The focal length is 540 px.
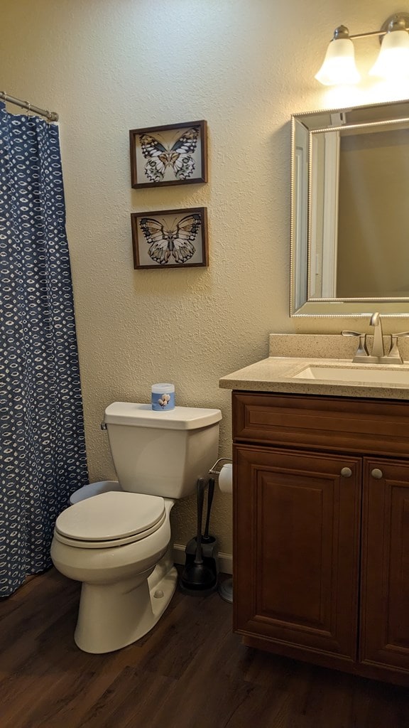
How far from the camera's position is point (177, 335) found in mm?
2244

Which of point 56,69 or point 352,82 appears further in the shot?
point 56,69

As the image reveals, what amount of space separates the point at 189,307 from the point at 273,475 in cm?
88

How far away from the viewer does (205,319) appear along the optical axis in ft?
7.16

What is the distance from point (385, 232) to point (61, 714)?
1809 millimetres

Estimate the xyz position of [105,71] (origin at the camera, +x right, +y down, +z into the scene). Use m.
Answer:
(-0.41, -1.21, 2.22)

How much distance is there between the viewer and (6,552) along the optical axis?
2.06 meters

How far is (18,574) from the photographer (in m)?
2.12

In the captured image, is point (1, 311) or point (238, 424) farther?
point (1, 311)

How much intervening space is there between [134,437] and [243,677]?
888mm

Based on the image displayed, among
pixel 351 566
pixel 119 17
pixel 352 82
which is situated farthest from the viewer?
pixel 119 17

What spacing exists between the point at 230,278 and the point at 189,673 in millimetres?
1380

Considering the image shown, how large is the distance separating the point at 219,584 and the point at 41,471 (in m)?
0.87

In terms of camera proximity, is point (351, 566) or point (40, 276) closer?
point (351, 566)

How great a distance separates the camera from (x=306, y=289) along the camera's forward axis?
1996 mm

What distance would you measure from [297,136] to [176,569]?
1.77 meters

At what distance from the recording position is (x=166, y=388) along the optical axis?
211cm

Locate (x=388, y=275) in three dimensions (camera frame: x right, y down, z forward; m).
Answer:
(0.64, -0.31, 1.88)

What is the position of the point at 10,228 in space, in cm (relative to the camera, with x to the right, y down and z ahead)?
(-74, -51, 203)

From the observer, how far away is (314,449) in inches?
60.4

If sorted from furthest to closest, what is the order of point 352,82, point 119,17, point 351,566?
point 119,17 → point 352,82 → point 351,566

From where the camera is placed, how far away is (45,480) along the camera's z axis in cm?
229

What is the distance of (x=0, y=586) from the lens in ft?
6.72
